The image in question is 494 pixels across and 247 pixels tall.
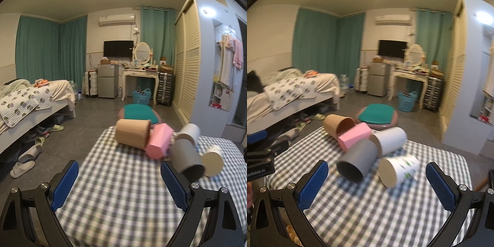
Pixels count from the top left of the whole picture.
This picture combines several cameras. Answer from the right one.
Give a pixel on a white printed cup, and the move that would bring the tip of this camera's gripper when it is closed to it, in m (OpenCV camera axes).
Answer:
[398,171], offset (0.046, 0.052, 0.082)

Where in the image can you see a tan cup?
(338,125)

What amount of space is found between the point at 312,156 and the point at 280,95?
1054 mm

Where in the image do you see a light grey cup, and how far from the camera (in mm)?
(390, 141), 308 mm

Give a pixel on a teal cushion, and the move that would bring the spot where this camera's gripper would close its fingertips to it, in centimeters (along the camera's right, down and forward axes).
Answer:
[377,116], offset (3.4, -8.3, 54.5)

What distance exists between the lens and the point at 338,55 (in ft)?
10.478

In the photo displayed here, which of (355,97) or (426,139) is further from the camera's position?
(355,97)

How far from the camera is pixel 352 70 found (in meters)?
3.179

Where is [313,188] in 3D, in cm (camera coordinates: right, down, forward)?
(-4.6, 5.1, 7.6)

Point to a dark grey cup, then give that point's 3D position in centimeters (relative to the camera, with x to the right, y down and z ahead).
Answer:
(357, 163), at (-2.7, 7.8, 22.0)

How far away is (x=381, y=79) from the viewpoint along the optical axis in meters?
2.516

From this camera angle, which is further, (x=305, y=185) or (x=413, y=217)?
(x=413, y=217)

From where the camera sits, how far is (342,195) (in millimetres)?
211

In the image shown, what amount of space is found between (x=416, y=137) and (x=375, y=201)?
128.3cm

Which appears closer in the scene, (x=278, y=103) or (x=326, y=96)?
(x=278, y=103)

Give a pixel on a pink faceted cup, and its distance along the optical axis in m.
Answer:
(354,137), 0.327 m

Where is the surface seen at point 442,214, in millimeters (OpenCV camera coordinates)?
(152, 195, 158)

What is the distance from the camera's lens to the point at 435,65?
2.048 metres

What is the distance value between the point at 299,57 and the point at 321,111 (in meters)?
1.792

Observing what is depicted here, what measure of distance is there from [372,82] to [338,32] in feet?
7.506

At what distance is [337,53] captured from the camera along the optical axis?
317.4 centimetres

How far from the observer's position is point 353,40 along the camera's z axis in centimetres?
278.3

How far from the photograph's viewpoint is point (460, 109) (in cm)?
98.1
